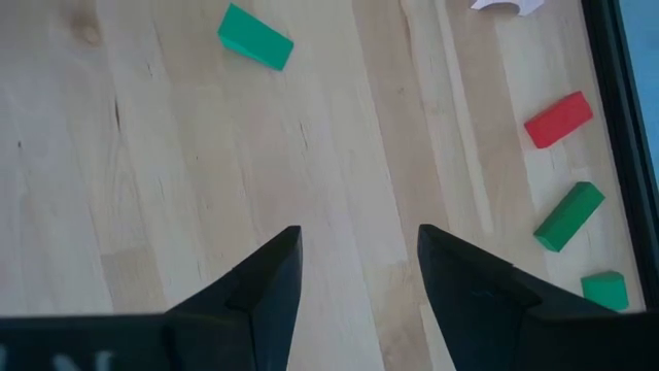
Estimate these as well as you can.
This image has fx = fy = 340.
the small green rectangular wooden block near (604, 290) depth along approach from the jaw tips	185 mm.
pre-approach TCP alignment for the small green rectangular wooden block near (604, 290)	273 mm right and 165 mm down.
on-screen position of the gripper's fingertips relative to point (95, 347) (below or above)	Above.
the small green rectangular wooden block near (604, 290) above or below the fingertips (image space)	Below.
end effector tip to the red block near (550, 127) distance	315 mm.
